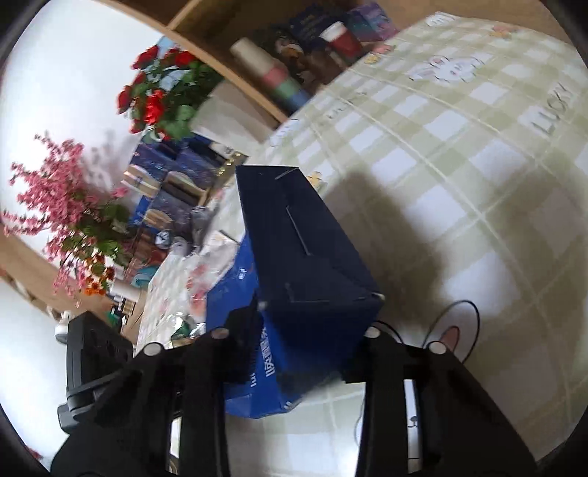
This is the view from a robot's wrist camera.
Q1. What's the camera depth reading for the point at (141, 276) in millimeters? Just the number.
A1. 781

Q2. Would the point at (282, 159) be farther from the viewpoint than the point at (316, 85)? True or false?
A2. False.

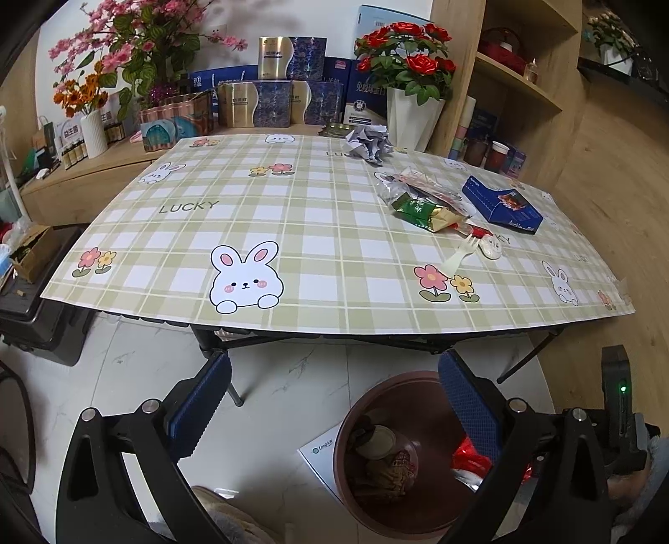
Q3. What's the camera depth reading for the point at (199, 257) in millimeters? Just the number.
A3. 251

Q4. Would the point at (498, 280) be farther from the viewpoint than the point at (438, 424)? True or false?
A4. False.

